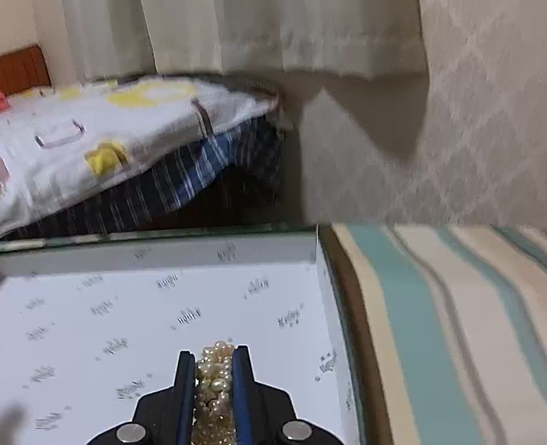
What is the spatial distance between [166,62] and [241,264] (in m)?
0.950

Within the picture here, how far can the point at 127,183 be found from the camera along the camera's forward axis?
704 millimetres

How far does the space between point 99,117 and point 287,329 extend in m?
0.726

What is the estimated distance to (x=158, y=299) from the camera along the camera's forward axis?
0.268 m

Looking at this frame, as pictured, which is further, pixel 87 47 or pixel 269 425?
pixel 87 47

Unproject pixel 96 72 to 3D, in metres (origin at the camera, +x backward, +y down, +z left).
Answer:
(-1.249, -0.626, 0.670)

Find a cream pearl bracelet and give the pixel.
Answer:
(214, 401)

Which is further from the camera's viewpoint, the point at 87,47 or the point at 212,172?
the point at 87,47

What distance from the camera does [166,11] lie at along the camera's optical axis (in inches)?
35.89

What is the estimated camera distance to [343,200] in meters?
0.904

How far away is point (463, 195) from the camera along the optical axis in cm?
67.0

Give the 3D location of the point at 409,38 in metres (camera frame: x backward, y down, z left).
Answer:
(-0.584, -0.344, -0.263)

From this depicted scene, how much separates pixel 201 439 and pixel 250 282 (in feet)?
0.625

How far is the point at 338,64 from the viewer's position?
2.170 ft

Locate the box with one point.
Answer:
[163,252]

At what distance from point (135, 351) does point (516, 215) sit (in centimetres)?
69.4

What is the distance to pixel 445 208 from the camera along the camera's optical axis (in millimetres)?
712

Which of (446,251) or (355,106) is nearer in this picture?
(446,251)

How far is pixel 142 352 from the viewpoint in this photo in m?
0.221
